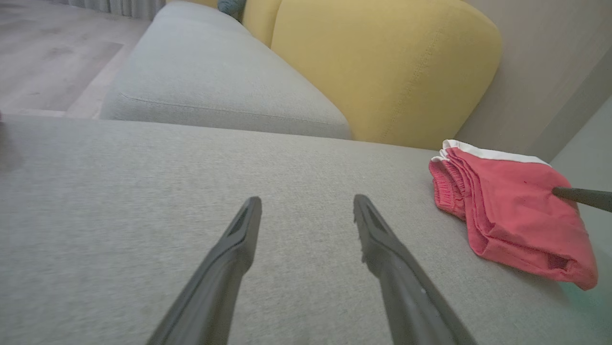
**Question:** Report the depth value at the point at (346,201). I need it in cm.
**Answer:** approximately 24.4 centimetres

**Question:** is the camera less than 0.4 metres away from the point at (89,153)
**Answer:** yep

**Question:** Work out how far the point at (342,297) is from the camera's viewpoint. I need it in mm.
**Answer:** approximately 158 millimetres

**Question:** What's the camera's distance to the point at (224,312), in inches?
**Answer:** approximately 2.6 inches

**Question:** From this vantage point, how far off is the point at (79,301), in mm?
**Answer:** approximately 114 millimetres

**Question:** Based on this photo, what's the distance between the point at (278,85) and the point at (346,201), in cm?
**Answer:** approximately 46.5 centimetres

